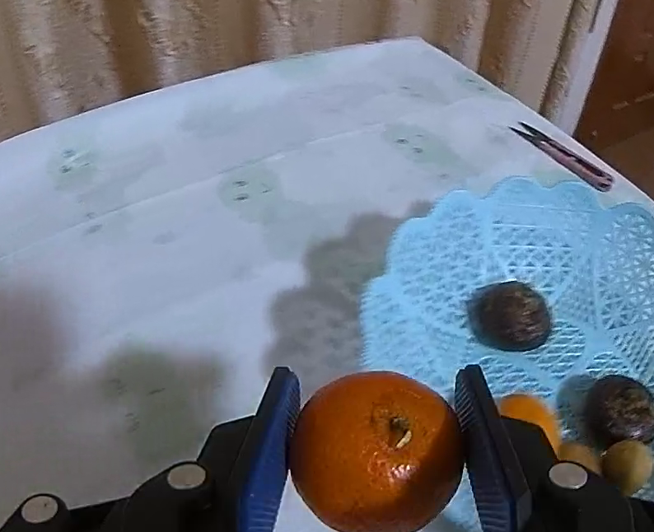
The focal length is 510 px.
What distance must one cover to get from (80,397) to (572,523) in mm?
238

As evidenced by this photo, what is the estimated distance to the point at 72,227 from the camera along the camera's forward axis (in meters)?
0.311

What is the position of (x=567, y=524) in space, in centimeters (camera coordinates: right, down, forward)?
(3.6, 4.1, 6.5)

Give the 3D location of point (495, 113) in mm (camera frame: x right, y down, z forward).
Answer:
(150, -137, 422)

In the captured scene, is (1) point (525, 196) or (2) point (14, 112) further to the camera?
(2) point (14, 112)

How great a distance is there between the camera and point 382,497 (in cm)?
9.3

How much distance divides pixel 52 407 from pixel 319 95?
1.062 feet

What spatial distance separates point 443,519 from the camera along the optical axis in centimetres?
19.8

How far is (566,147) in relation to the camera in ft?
1.299

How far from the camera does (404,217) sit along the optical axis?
0.325 metres

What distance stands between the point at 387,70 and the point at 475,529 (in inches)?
15.99

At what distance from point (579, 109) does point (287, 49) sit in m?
1.182

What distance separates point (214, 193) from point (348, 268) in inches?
4.32

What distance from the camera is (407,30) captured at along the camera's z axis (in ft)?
2.425

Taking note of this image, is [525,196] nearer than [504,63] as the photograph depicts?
Yes

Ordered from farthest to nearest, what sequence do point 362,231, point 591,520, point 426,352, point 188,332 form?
point 362,231
point 188,332
point 426,352
point 591,520

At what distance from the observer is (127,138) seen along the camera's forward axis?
1.213 ft

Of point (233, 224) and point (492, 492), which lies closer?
point (492, 492)

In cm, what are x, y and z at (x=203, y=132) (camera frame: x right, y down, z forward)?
(-9.8, -10.4, 38.2)

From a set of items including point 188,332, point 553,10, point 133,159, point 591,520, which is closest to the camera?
point 591,520

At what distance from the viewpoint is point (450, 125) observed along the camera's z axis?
403 mm

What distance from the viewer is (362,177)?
0.352 meters

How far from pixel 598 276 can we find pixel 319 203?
18.2 centimetres
